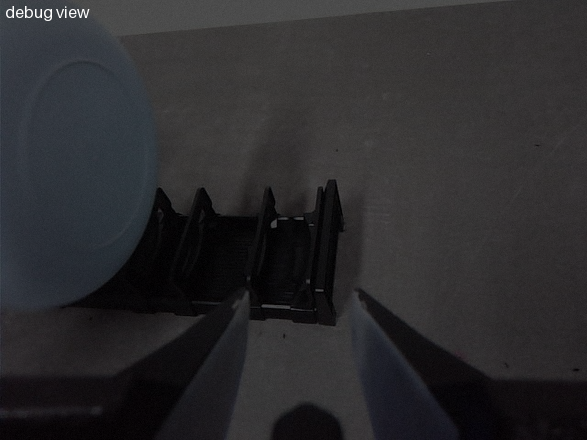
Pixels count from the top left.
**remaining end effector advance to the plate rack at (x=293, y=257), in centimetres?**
27.5

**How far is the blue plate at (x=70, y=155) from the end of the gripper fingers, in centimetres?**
19.4

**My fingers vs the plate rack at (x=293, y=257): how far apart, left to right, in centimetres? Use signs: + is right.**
-0.7

